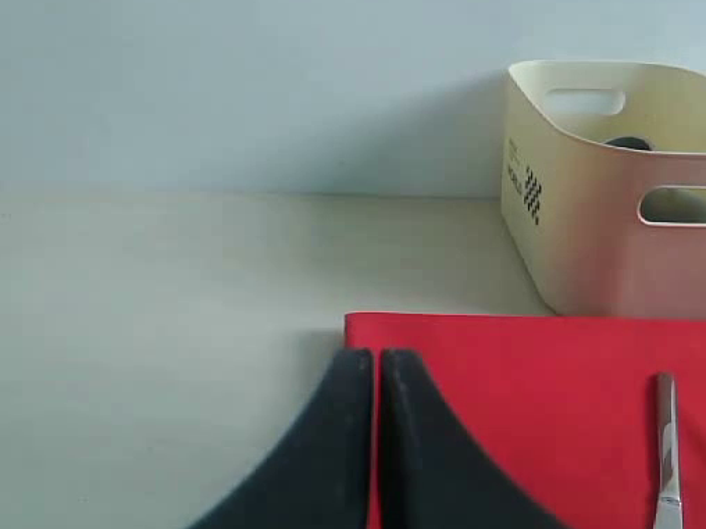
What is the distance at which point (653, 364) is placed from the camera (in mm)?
450

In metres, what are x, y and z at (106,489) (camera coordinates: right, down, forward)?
(-0.130, 0.118, 0.379)

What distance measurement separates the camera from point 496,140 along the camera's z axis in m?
0.671

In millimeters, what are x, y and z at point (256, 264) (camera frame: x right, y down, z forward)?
(-82, 0, 583)

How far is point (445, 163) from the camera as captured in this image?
68.5 centimetres

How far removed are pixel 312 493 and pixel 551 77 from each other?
623 mm

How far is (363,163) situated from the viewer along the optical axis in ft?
2.263

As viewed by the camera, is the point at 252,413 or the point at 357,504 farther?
the point at 252,413

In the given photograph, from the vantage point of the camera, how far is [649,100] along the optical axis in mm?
642

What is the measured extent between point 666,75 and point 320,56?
1.065 ft

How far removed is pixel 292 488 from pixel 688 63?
68.0cm

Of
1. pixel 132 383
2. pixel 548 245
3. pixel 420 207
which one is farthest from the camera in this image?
pixel 420 207

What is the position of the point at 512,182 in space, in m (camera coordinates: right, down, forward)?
(0.146, -0.075, 0.618)

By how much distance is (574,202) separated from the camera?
47.3 centimetres

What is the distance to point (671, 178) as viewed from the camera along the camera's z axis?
43.5 centimetres

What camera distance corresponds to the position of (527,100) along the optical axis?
0.536 metres

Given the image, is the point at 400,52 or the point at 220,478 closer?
the point at 220,478

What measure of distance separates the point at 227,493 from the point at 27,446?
0.410ft

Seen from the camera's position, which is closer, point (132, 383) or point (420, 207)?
point (132, 383)

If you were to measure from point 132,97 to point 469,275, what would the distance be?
1.194 ft

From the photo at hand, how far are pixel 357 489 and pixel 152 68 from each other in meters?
0.633

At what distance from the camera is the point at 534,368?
444mm

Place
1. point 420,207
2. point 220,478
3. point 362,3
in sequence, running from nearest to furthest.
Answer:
1. point 220,478
2. point 362,3
3. point 420,207
